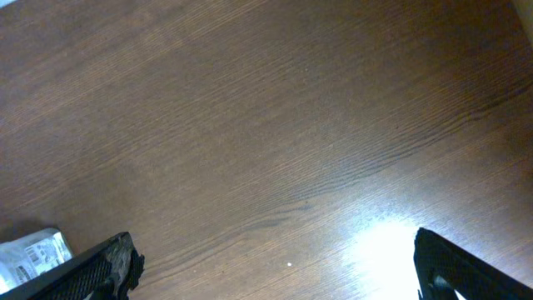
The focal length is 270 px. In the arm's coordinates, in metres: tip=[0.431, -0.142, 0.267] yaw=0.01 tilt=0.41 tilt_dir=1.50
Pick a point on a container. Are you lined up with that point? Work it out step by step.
Container: pixel (32, 254)
Spot straight below the gripper: (257, 170)
Error right in the picture ~ -0.253 m
Error up in the picture ~ -0.089 m
Picture right, in the arm's axes = (cos(yaw), sin(yaw)) = (cos(0.01), sin(0.01)) = (1.000, 0.010)
Picture up, in the arm's axes = (-sin(yaw), cos(yaw)) = (-0.010, 1.000)
Move = error right * picture right + error up * picture up = -0.253 * (1.000, 0.010) + (-0.089) * (-0.010, 1.000) = (-0.252, -0.092) m
Goal = tip + move = (0.431, -0.142) + (-0.252, -0.092) = (0.179, -0.234) m
Length of the move = sqrt((-0.252)**2 + (-0.092)**2) = 0.268 m
Lined up (within 0.02 m)? 0.268 >= 0.02, so no
